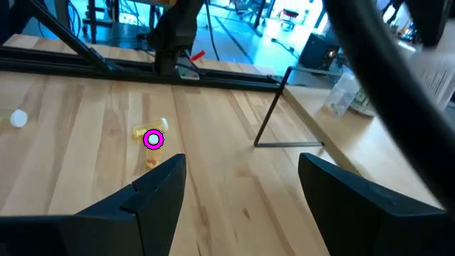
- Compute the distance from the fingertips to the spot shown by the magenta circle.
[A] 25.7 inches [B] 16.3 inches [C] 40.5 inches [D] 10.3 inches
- D
